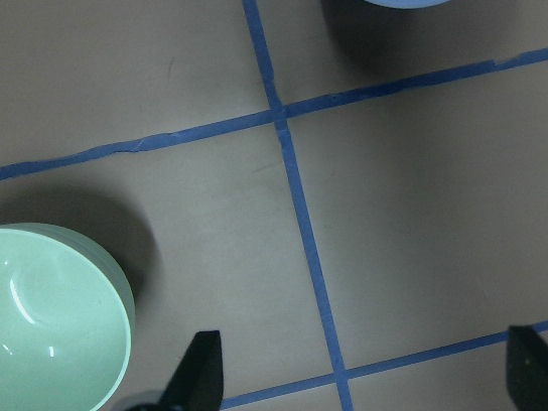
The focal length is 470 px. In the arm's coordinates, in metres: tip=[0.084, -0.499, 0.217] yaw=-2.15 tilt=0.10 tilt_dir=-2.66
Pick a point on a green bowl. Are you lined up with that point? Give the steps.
Green bowl: pixel (65, 294)
Where the gripper would land: (317, 197)
Offset right in the picture ≈ -0.200 m
Offset up in the picture ≈ -0.067 m
Picture right, in the arm's axes = (cos(yaw), sin(yaw)) = (cos(-2.15), sin(-2.15)) = (-0.547, -0.837)
Picture up, in the arm's axes = (-sin(yaw), cos(yaw)) = (0.837, -0.547)
Move = offset right * picture right + offset up * picture up = -0.200 * (-0.547, -0.837) + (-0.067) * (0.837, -0.547) = (0.053, 0.204) m
Goal = tip + move = (0.084, -0.499) + (0.053, 0.204) = (0.137, -0.295) m
Distance to move = sqrt(0.053^2 + 0.204^2) = 0.211 m
Lined up (within 0.02 m)? 0.211 >= 0.02, so no
